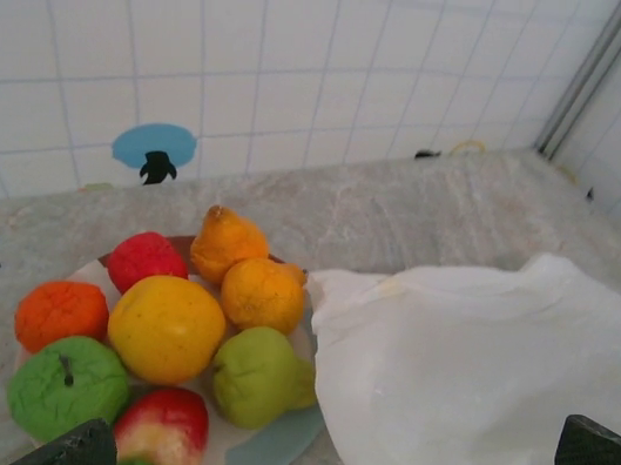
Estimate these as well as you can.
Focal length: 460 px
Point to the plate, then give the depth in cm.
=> [263, 452], 33.7 centimeters
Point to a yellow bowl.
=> I can't tell, because I don't see any yellow bowl.
